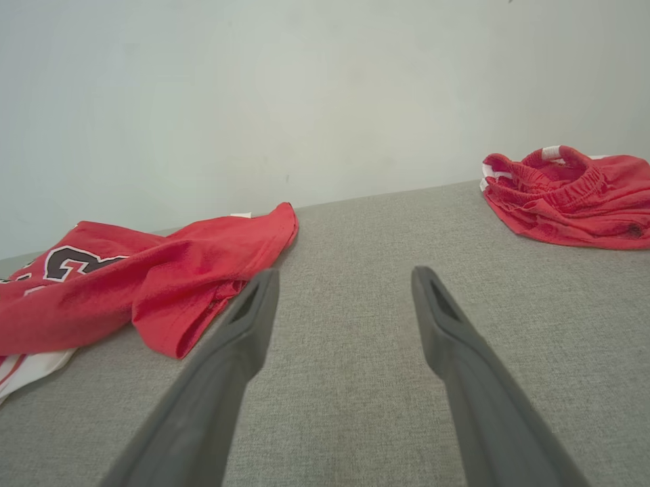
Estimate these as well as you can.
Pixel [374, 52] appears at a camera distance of five hundred fifteen millimetres.
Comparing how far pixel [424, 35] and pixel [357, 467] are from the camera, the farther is pixel [424, 35].
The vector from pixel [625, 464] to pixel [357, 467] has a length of one hundred twenty-four millimetres.
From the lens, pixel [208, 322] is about two hundred fifty-five millimetres away.
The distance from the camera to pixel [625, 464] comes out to one hundred twenty-two millimetres.
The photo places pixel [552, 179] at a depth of three hundred eleven millimetres.
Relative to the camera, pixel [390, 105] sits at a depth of five hundred forty-four millimetres.
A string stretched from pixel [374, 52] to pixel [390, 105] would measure seventy-eight millimetres.
